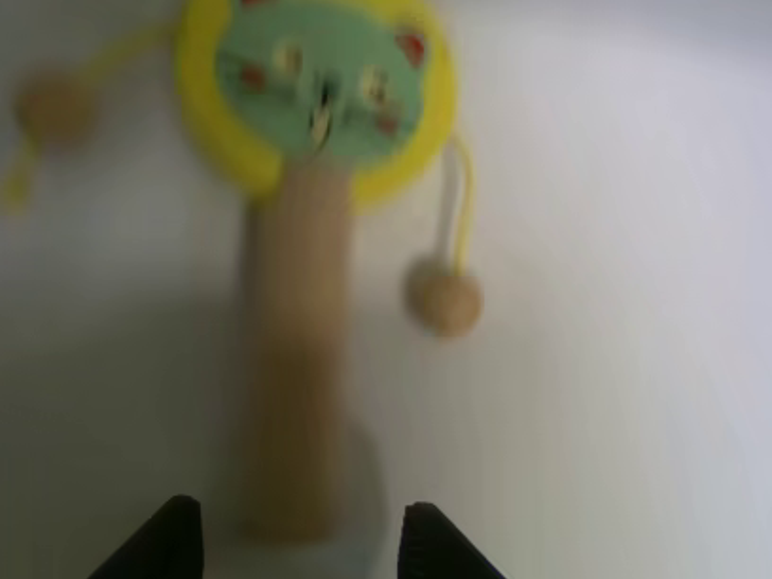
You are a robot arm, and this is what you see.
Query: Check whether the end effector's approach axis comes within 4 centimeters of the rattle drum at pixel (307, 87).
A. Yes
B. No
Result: B. No
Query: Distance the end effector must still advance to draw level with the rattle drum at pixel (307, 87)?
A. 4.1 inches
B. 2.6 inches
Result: B. 2.6 inches
